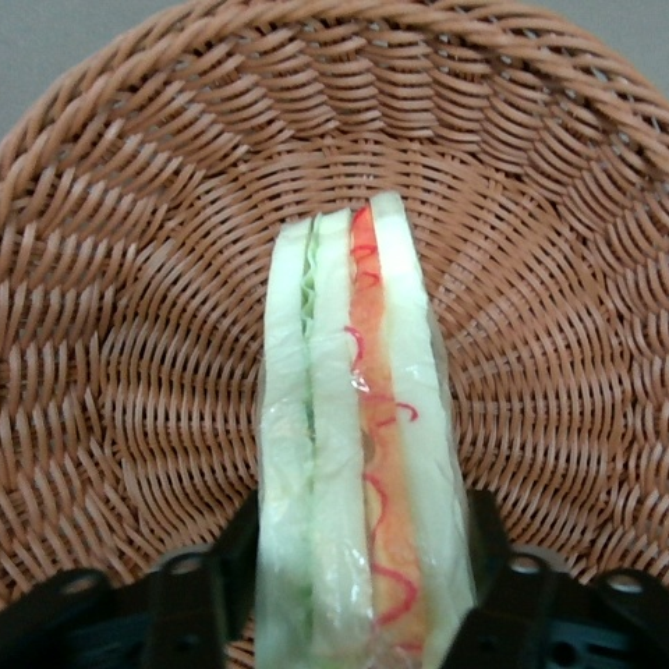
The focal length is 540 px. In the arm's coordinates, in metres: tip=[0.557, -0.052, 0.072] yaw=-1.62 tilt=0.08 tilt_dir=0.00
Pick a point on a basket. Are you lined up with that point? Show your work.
Basket: pixel (604, 285)
Where the gripper would land: (374, 514)
Error right in the picture ≈ 0.090 m
Error up in the picture ≈ 0.068 m
Picture right, in the arm's axes = (cos(yaw), sin(yaw)) = (cos(-1.62), sin(-1.62)) = (-0.049, -0.999)
Picture up, in the arm's axes = (-sin(yaw), cos(yaw)) = (0.999, -0.049)
Move = error right × picture right + error up × picture up = 0.090 × (-0.049, -0.999) + 0.068 × (0.999, -0.049) = (0.064, -0.093) m
Goal = tip + move = (0.557, -0.052) + (0.064, -0.093) = (0.621, -0.145) m
Distance to move = √(0.064² + (-0.093)²) = 0.113 m
Lined up (within 0.02 m)? 0.113 ≥ 0.02, so no
